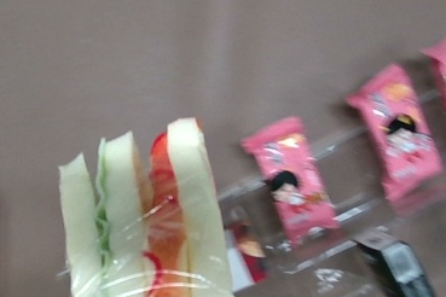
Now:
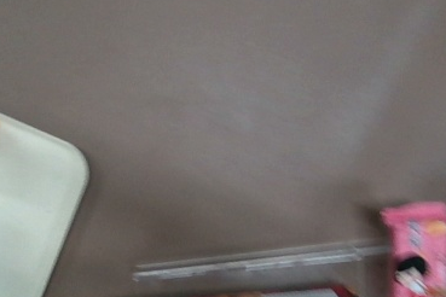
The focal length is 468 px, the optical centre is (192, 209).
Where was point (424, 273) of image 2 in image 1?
[297, 184]
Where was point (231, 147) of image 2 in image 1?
[104, 135]
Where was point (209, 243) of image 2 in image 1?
hidden
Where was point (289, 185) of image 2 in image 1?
hidden
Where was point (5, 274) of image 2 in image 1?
out of view
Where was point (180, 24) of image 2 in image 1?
[21, 46]
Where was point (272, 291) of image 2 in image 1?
hidden
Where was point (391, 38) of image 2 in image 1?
out of view
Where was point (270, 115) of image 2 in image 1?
[126, 95]
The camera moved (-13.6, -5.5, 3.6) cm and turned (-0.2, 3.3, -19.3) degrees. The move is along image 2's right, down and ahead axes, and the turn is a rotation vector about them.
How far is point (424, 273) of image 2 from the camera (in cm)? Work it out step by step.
In image 1: (297, 184)
Lens distortion: small
Without the rotation = (297, 184) rotated by (0.2, -3.3, 19.3) degrees = (272, 214)
Disparity in x = 272 - 424 = -152 px
Pixels from centre = 272 - 192 = 80 px
Depth = (focal length · move right - pixels from centre · move ahead) / disparity = (468 · (-13.6) - 80 · 3.6) / (-152) = (-6364.8 - 288) / (-152) = -6652.8 / (-152) = 43.8 cm
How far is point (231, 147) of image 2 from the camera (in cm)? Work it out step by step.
In image 1: (104, 135)
Lens distortion: small
Without the rotation = (104, 135) rotated by (0.2, -3.3, 19.3) degrees = (106, 103)
Disparity in x = 106 - 231 = -125 px
Pixels from centre = 106 - 192 = -86 px
Depth = (focal length · move right - pixels from centre · move ahead) / disparity = (468 · (-13.6) - (-86) · 3.6) / (-125) = (-6364.8 - (-309.6)) / (-125) = -6055.2 / (-125) = 48.4 cm
